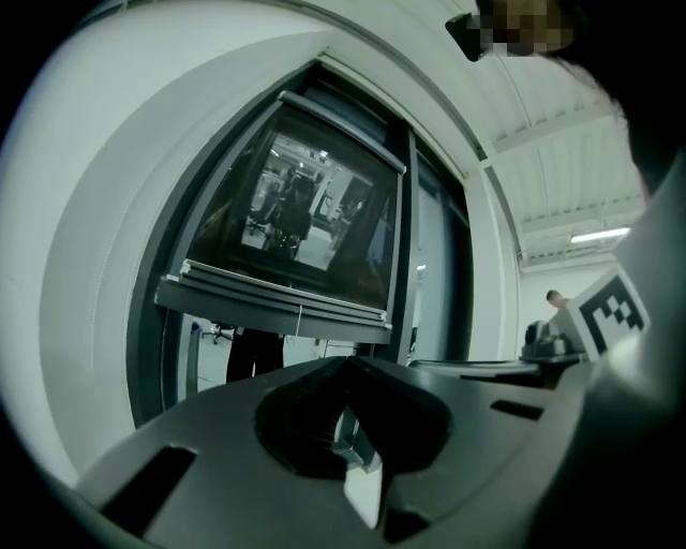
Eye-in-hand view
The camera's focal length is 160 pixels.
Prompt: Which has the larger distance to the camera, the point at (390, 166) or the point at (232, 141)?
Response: The point at (390, 166)

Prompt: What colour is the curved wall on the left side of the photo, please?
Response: White or pale grey

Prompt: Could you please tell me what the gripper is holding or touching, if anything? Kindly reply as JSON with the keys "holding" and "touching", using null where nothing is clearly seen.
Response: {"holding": null, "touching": null}

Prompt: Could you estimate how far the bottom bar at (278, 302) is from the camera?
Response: 40.0cm

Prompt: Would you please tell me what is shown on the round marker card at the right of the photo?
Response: The marker card is actually square-cornered rather than round, and it shows a black-and-white blocky pattern.

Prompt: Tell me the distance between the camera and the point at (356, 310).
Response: 52.3cm

